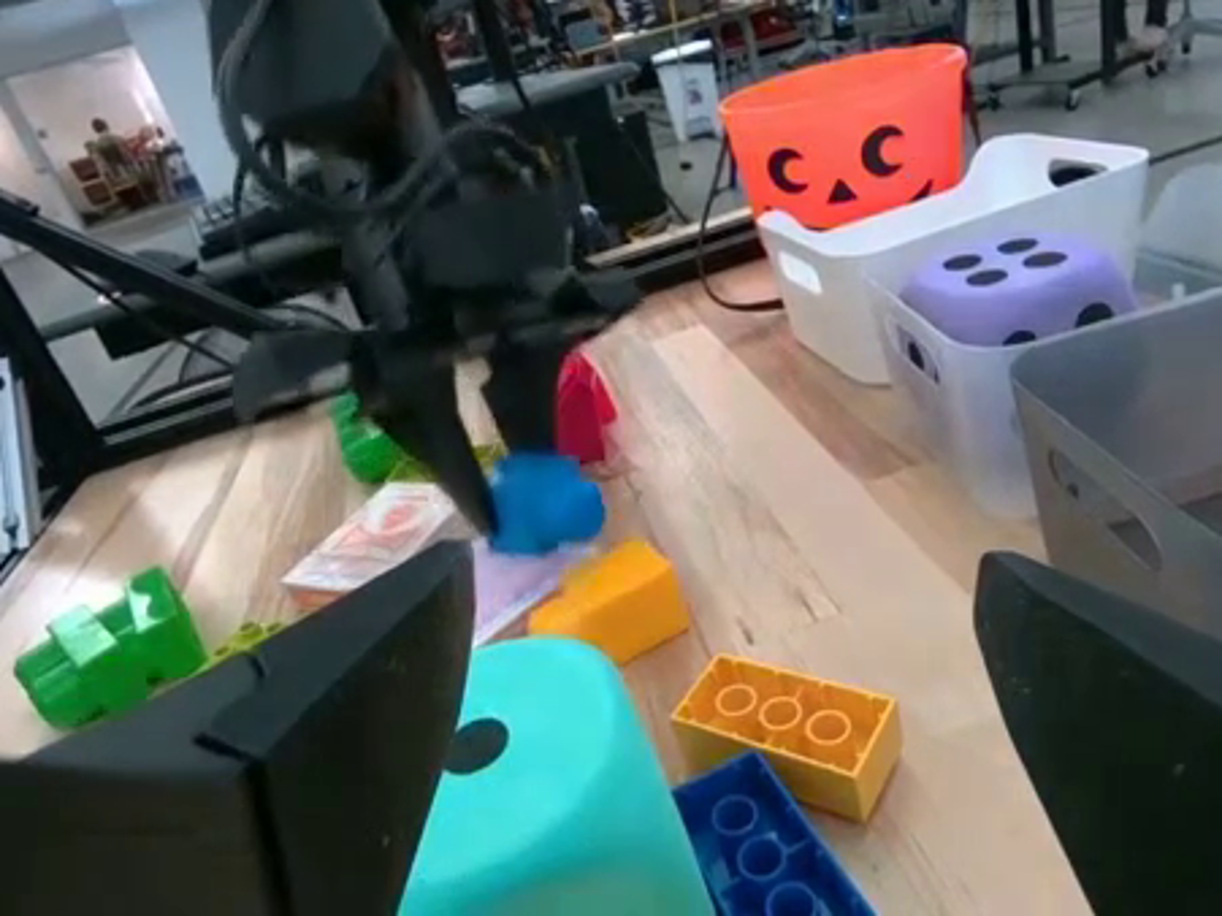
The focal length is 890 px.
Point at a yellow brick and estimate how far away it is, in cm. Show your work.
Location: (619, 608)
Endpoints: (582, 564), (631, 661)
Apparent size = sqrt((631 - 582)^2 + (661 - 564)^2) = 109 px
Physical size: about 4.3 cm
Distance = focal length * physical size / apparent size = 890 * 4.3 / 109 = 35.1 cm
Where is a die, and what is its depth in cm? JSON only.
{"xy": [1020, 288], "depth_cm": 36.4}
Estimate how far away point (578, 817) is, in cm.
18.6
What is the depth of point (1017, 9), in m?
4.549
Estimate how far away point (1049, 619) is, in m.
0.090
